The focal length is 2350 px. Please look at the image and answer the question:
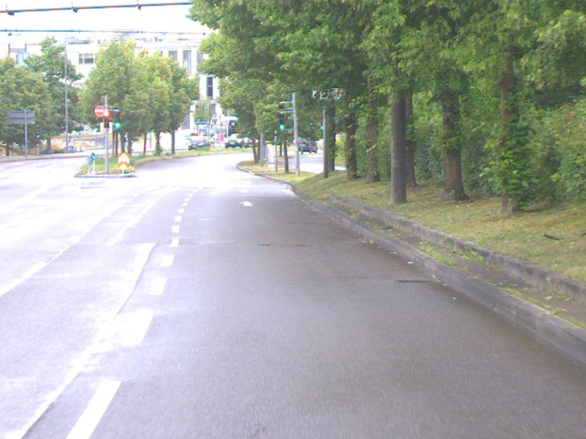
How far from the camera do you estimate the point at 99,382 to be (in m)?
15.1

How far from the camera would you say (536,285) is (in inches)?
903

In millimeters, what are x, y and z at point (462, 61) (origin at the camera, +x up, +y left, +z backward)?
(2419, -2608, -36063)

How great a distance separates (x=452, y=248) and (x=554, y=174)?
4705mm

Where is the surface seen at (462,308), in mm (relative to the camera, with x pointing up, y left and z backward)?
(-826, -1583, -21966)

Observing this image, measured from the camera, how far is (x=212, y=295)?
2401cm

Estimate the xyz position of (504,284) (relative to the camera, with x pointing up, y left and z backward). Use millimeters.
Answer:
(-659, -2169, -24005)

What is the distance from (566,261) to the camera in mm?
23289

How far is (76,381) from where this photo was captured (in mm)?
15257

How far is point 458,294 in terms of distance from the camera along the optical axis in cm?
2425

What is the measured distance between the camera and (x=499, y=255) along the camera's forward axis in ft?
89.5

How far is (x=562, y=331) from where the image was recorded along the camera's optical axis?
18.9 metres

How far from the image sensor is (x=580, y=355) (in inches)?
679
